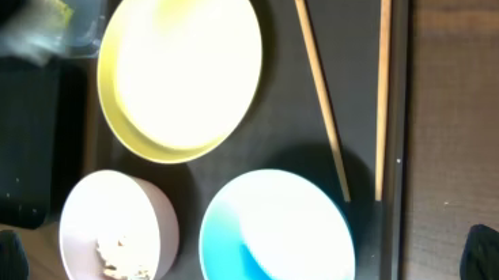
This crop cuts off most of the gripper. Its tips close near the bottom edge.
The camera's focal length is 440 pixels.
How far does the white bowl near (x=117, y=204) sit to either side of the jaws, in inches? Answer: 4.5 inches left
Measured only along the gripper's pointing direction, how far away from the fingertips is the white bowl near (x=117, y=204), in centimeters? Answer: 26.9 centimeters
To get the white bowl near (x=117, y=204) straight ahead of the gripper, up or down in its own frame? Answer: down
